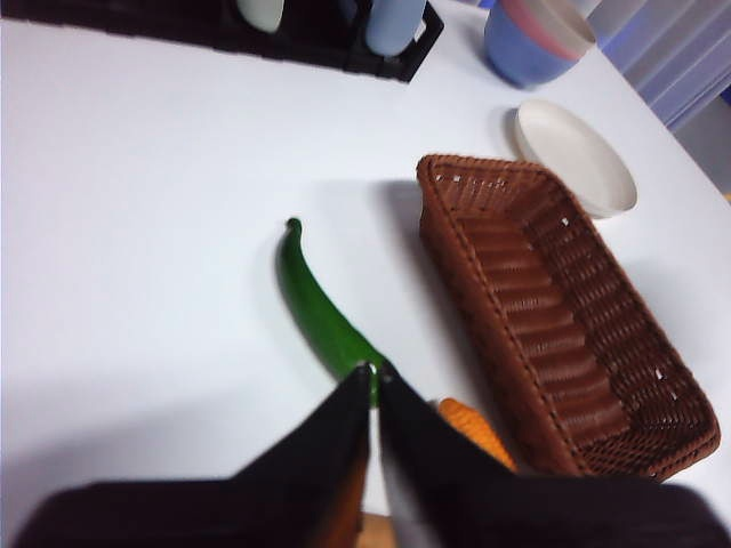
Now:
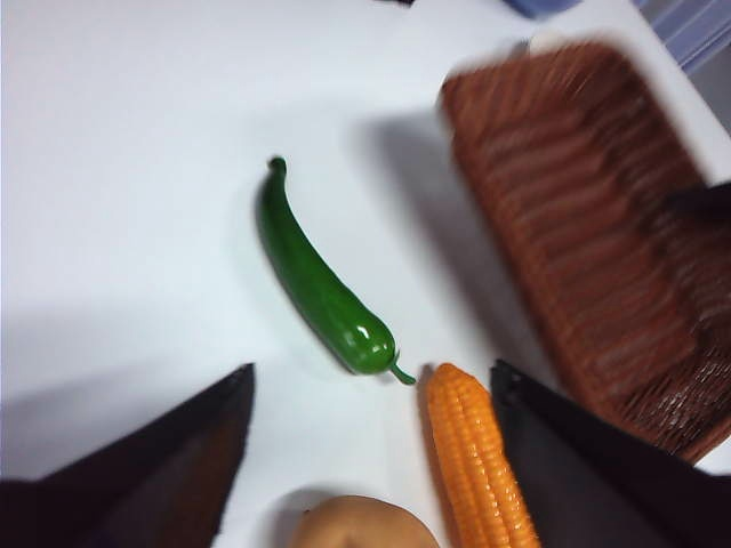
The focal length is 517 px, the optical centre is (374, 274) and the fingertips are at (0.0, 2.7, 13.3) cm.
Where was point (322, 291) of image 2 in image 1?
[336, 335]
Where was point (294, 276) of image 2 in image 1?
[309, 321]
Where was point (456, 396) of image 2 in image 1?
[458, 426]
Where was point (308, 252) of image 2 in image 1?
[322, 300]
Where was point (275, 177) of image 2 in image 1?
[292, 235]
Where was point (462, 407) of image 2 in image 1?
[464, 434]
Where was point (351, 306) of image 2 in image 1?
[361, 347]
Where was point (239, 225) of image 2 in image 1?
[260, 276]
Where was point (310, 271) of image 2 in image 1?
[324, 316]
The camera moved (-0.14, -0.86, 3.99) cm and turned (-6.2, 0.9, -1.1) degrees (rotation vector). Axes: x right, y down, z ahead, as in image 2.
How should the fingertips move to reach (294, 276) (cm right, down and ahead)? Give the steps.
Same point in image 1: (309, 321)
Lens distortion: small, but there's too little parallax to triangulate reliably
Depth ≈ 31.2 cm
Right of the camera = (x - centre x) · depth / focal length = (294 - 374) · 31.2 / 517 = -4.8 cm
Down from the camera = (y - centre y) · depth / focal length = (276 - 274) · 31.2 / 517 = 0.1 cm
From the fingertips = (right, down, depth) - fingertips = (-4.8, 0.1, 31.2) - (0.0, 2.7, 13.3) = (-4.8, -2.6, 17.9) cm
Between the fingers? no
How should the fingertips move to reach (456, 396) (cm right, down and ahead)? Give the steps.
Same point in image 1: (458, 426)
Lens distortion: small
Corrected for the turn = (458, 426) rotated by (6.2, -0.9, 1.1) degrees = (445, 368)
Disparity in y = 368 - 396 = -28 px
Pixels from centre = 368 - 274 = 94 px
Depth = (focal length · move down - pixels from centre · move ahead) / disparity = (517 · (-0.86) - 94 · 3.99) / (-28) = (-444.62 - 375.06) / (-28) = -819.68 / (-28) = 29.3 cm
Right of the camera = (x - centre x) · depth / focal length = (456 - 374) · 29.3 / 517 = 4.6 cm
Down from the camera = (y - centre y) · depth / focal length = (396 - 274) · 29.3 / 517 = 6.9 cm
From the fingertips = (right, down, depth) - fingertips = (4.6, 6.9, 29.3) - (0.0, 2.7, 13.3) = (4.6, 4.2, 16.0) cm
Between the fingers? no
